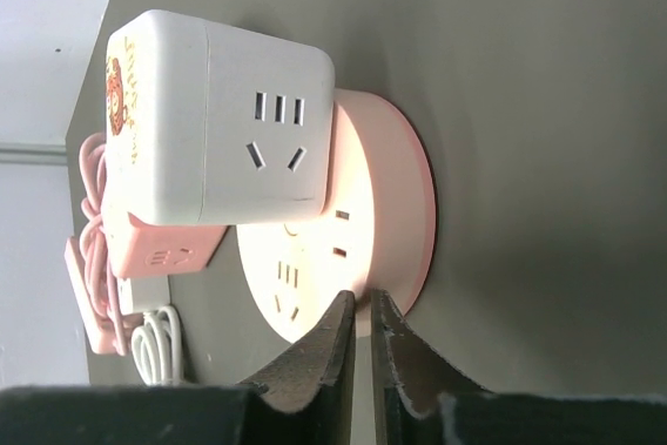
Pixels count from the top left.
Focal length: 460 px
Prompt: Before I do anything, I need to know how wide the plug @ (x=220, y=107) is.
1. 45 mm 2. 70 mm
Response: 2

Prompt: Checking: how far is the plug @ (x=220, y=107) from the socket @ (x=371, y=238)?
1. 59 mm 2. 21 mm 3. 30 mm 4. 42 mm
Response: 1

